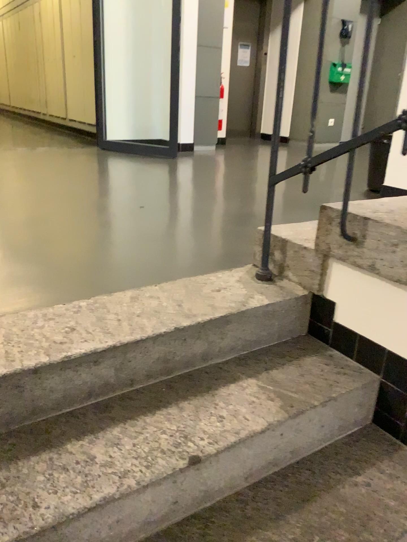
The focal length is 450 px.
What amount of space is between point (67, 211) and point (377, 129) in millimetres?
1700

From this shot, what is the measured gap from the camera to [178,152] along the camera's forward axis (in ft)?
15.4

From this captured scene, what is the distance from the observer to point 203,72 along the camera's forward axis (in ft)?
15.8

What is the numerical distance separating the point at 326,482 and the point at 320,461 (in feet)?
0.24

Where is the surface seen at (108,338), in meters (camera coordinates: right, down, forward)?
(-0.24, 0.19, 1.17)

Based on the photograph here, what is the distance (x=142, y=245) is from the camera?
190 cm

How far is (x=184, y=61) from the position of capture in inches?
177

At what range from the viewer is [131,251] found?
1.81 meters

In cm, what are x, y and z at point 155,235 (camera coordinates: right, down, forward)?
(-22, -14, 205)

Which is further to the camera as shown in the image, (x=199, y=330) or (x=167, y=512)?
(x=199, y=330)

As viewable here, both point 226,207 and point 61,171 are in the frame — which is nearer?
point 226,207

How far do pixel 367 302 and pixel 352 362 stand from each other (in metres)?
0.20

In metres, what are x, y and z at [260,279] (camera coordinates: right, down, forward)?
(0.20, 0.05, 1.59)

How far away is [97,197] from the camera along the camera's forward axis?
2.71 m

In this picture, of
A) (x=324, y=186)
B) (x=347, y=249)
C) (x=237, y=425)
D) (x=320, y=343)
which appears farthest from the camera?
(x=324, y=186)

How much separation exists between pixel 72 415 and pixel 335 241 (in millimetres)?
900

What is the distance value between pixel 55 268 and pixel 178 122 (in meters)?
3.54

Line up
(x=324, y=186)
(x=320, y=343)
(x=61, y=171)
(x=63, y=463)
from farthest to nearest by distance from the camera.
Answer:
1. (x=61, y=171)
2. (x=324, y=186)
3. (x=320, y=343)
4. (x=63, y=463)

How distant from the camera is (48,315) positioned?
1.27 metres

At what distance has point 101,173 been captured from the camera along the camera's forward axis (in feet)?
11.3

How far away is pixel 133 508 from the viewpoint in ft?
3.13

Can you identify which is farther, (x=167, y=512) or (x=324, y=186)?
(x=324, y=186)

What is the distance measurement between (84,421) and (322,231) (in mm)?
895
